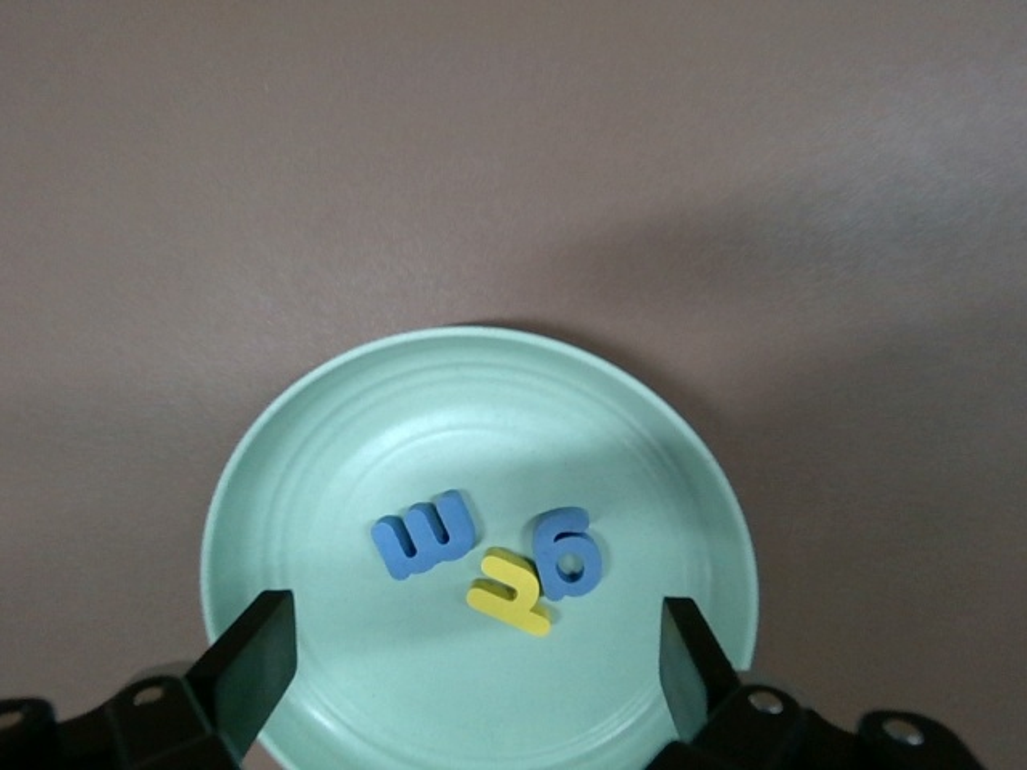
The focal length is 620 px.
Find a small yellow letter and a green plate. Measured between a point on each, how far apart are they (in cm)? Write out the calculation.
Small yellow letter: pixel (509, 591), depth ≈ 23.7 cm
Green plate: pixel (320, 466), depth ≈ 23.5 cm
Difference across the image ≈ 8.6 cm
Depth difference = 23.7 - 23.5 = 0.2 cm
Straight-line distance = √(difference across the image² + depth difference²) = √(8.6² + 0.2²) = 8.6 cm
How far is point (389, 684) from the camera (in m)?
0.250
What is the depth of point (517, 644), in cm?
24.3
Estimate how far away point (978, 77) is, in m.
0.207
